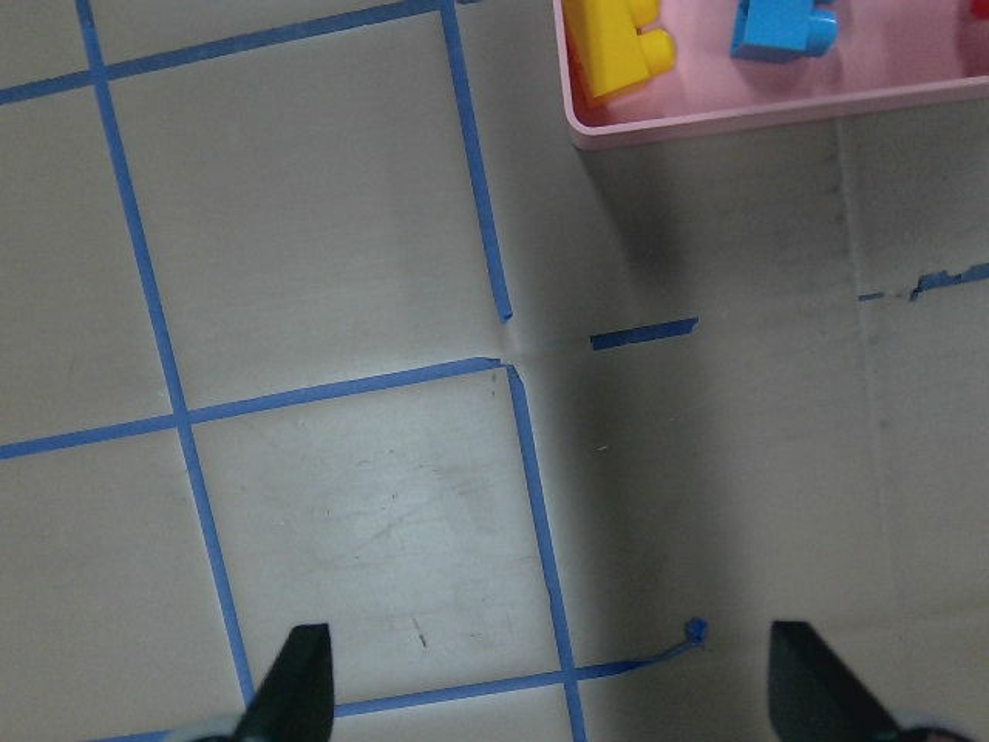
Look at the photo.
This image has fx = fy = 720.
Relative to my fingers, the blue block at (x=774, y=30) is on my right.
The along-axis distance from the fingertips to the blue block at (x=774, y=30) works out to 0.297 metres.
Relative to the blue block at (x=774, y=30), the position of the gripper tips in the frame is lower.
